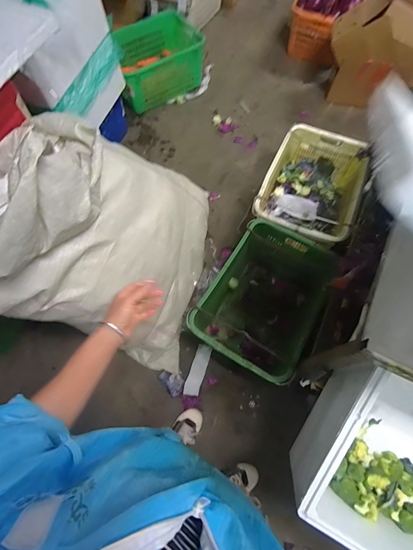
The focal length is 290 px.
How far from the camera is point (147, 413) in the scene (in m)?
1.23

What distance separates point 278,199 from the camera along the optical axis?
1.49 metres

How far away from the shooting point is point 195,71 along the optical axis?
1.84 metres

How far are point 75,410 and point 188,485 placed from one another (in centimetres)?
23.1

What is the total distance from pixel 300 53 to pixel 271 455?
2358 millimetres

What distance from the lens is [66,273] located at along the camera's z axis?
83.7 cm

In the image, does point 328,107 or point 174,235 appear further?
point 328,107

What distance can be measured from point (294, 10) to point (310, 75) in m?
0.37

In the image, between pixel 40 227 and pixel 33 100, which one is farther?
pixel 33 100

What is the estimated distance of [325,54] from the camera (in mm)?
1943

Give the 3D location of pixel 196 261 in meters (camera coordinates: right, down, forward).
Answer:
(-0.048, -0.063, 1.341)

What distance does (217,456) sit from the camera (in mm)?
1190

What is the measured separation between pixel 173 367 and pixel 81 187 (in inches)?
34.26

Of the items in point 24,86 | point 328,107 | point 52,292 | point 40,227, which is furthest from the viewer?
point 328,107

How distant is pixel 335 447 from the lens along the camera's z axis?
67.7 cm

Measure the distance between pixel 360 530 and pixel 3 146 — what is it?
1.41m

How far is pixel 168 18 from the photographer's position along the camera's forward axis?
69.72 inches

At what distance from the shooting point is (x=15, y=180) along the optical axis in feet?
1.91

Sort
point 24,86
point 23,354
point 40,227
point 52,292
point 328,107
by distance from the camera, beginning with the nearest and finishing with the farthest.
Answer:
point 40,227, point 52,292, point 24,86, point 23,354, point 328,107

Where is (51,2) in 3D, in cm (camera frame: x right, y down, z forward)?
(-53.9, -94.8, 101.4)

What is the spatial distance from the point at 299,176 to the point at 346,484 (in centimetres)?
132.4

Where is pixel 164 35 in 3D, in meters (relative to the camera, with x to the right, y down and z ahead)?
(-0.264, -1.517, 1.848)

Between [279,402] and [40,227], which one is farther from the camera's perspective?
[279,402]
